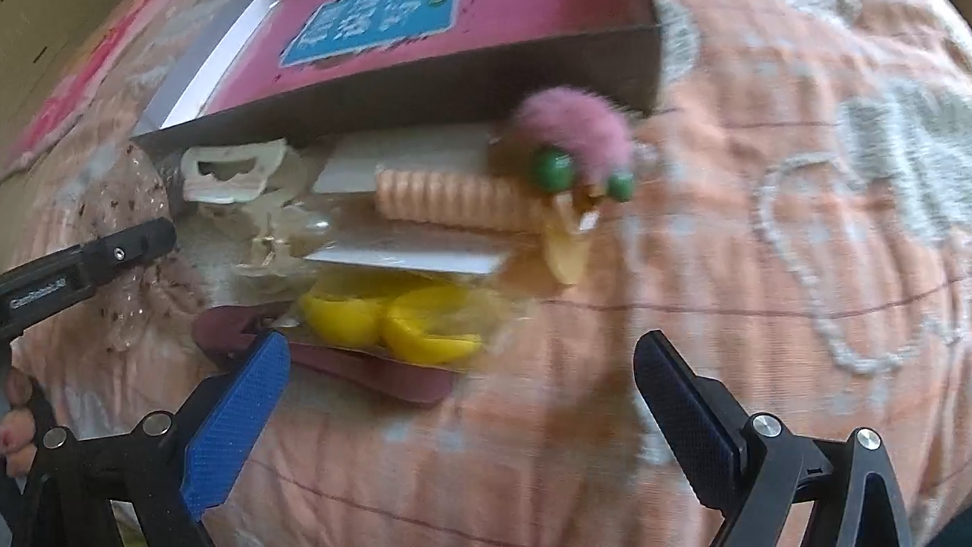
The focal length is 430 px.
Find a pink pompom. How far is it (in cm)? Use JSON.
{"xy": [570, 119], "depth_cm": 12.3}
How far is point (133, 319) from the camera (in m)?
0.174
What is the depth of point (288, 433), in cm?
13.4
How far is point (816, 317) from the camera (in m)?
0.100
